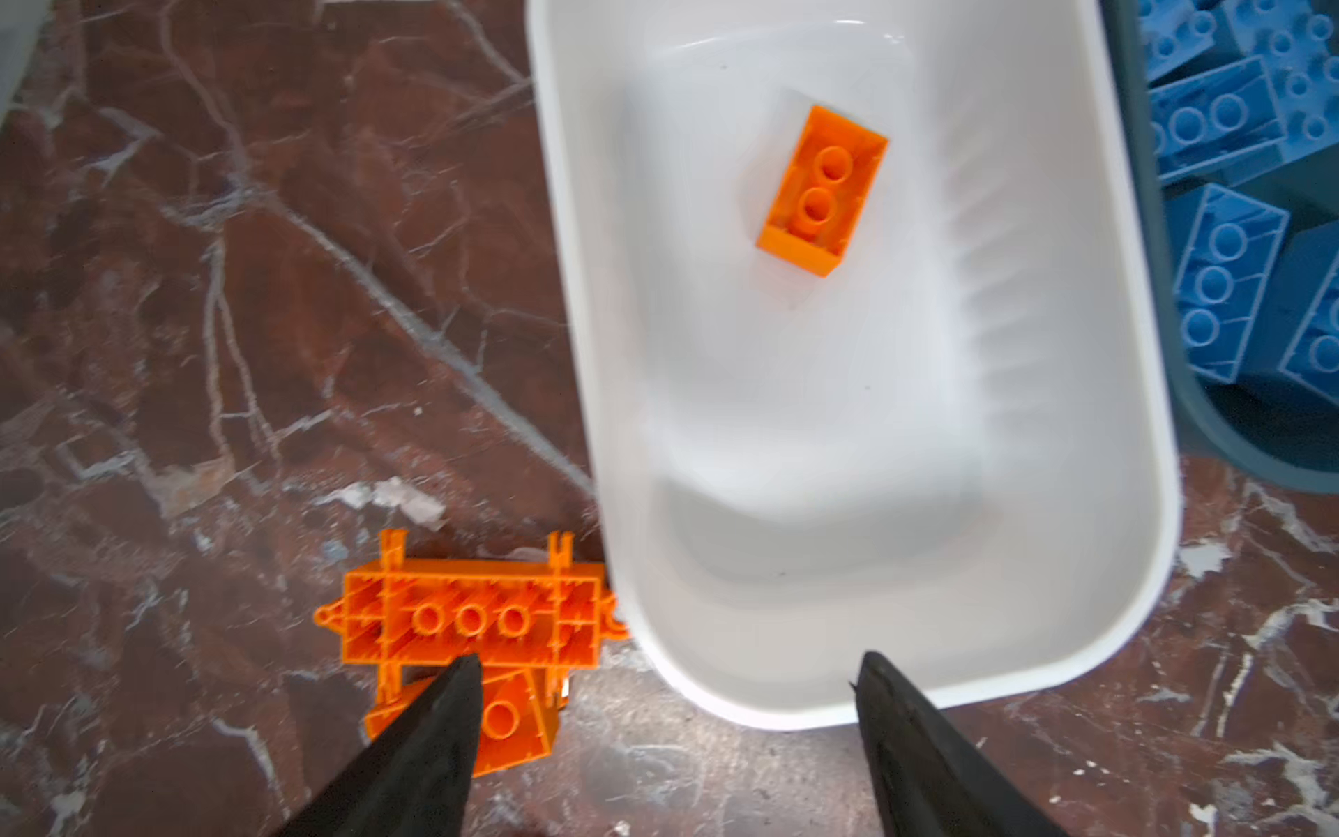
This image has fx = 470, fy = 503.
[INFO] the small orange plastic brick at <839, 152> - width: 3.1 centimetres.
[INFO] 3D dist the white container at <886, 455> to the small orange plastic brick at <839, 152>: 11.2 centimetres.
